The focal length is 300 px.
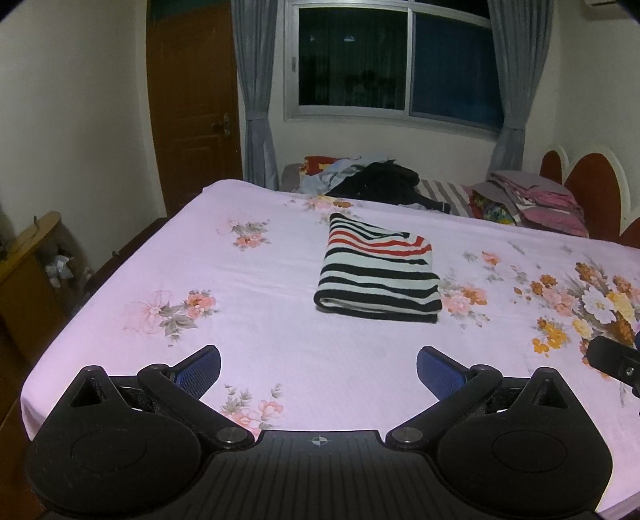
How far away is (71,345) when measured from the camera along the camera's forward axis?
1.300 ft

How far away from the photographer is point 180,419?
68 millimetres

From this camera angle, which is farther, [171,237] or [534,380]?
[171,237]

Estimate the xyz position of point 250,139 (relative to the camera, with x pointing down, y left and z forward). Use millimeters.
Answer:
(-973, 494, 1894)

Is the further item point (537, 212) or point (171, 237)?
point (537, 212)

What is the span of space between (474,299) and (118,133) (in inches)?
99.17

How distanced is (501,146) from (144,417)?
2405 millimetres

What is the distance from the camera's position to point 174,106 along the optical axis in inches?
74.23

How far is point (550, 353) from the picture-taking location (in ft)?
1.38

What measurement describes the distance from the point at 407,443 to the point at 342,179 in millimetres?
1571

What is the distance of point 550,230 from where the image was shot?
1.10 m

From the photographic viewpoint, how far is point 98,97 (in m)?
1.41

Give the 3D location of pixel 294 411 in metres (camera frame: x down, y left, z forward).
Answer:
(0.172, 0.034, 0.361)

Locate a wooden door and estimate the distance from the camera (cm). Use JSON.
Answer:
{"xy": [192, 100], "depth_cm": 185.1}

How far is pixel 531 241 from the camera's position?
73.9cm

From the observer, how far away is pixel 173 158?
2.14 metres

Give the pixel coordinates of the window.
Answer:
(396, 60)

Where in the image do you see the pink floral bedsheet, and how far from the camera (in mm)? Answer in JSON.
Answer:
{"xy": [260, 280], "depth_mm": 573}

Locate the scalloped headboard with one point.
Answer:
(588,188)

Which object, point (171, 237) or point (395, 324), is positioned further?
point (171, 237)

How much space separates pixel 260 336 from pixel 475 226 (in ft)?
2.25
